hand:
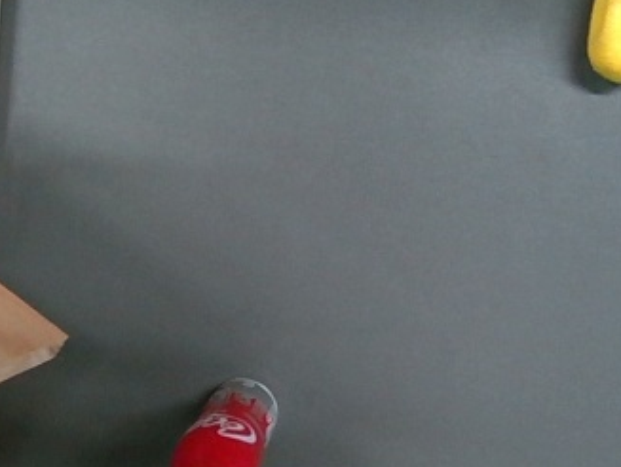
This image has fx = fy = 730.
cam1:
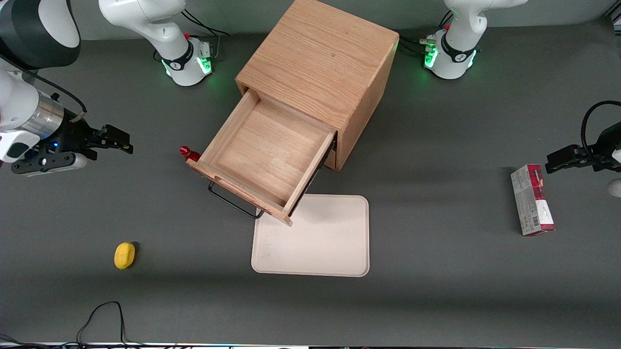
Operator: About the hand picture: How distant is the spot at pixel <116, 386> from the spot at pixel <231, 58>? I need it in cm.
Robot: 26.2
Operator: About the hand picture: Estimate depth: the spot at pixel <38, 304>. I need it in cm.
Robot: 55.6
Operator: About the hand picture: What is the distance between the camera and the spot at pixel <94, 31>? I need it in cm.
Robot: 53.7
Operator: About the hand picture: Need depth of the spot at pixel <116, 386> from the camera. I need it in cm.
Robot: 55.8
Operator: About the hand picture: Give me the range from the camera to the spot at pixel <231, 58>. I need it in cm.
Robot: 53.2
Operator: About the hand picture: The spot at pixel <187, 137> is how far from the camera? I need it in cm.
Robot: 53.9
